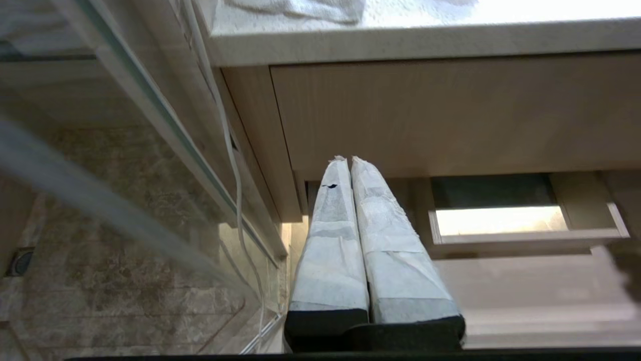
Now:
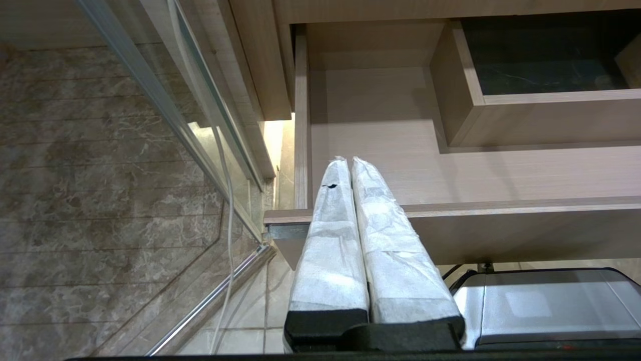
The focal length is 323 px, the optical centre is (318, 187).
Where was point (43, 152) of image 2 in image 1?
[97, 227]
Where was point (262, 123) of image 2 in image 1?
[278, 223]
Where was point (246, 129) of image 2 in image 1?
[269, 234]
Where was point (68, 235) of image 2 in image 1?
[123, 302]
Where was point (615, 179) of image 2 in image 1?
[545, 284]
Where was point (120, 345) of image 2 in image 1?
out of view
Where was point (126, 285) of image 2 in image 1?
[172, 346]
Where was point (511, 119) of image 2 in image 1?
[467, 245]
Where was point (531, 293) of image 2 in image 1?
out of view
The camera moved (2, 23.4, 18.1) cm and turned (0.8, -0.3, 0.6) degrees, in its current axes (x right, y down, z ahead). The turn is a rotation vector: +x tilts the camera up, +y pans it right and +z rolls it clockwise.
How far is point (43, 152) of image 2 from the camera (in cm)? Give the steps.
Match in image 1: (97, 227)
Lens distortion: small
Without the rotation = (97, 227) rotated by (-0.8, 0.3, -0.6) degrees = (100, 234)
Shift in y = 234 − 152 = 82 px
Pixels from centre = 234 − 187 = 47 px
Depth = (focal length × move down − pixels from centre × move ahead) ÷ shift = (323 × 23.4 − 47 × 18.1) ÷ 82 = (7558.2 − 850.7) ÷ 82 = 6707.5 ÷ 82 = 81.8 cm
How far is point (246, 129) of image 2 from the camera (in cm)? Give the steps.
Match in image 1: (269, 234)
Lens distortion: small
Without the rotation = (269, 234) rotated by (-0.8, 0.3, -0.6) degrees = (271, 239)
Shift in y = 239 − 129 = 110 px
Pixels from centre = 239 − 187 = 52 px
Depth = (focal length × move down − pixels from centre × move ahead) ÷ shift = (323 × 23.4 − 52 × 18.1) ÷ 110 = (7558.2 − 941.2) ÷ 110 = 6617 ÷ 110 = 60.2 cm
